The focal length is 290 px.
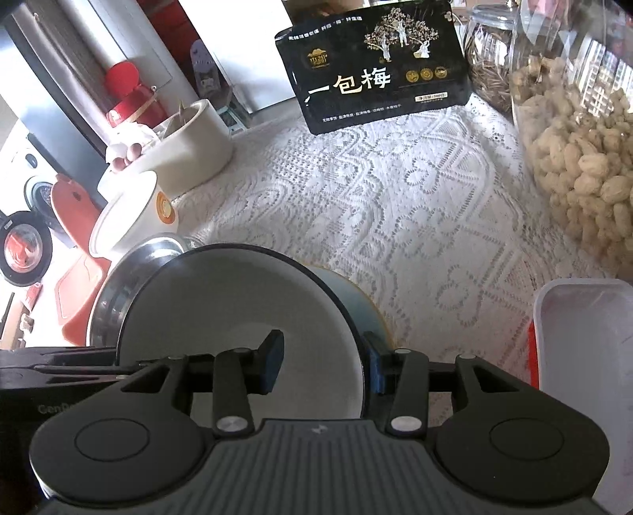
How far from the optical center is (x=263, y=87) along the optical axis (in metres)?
1.371

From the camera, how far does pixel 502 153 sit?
0.266 metres

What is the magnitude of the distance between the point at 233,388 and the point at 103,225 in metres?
0.443

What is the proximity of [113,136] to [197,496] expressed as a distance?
63.76 inches

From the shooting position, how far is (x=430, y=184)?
280 millimetres

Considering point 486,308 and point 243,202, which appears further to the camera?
point 243,202

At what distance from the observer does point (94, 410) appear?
4.8 cm

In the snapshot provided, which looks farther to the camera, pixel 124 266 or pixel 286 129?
pixel 286 129

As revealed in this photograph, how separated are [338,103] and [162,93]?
4.331 feet

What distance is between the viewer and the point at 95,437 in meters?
0.040

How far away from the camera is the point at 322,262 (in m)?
0.277

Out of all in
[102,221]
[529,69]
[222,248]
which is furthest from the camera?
[102,221]

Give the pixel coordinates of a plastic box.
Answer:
[582,357]

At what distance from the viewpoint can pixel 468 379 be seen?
0.230ft

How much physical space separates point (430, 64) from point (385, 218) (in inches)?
9.19

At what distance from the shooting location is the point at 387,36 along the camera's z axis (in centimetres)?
28.3

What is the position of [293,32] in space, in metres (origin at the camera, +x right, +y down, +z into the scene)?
(-0.033, -0.295, 0.285)

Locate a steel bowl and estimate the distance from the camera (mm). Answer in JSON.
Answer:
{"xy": [119, 285], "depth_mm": 308}

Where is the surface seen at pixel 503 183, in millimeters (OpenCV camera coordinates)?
(185, -84, 246)
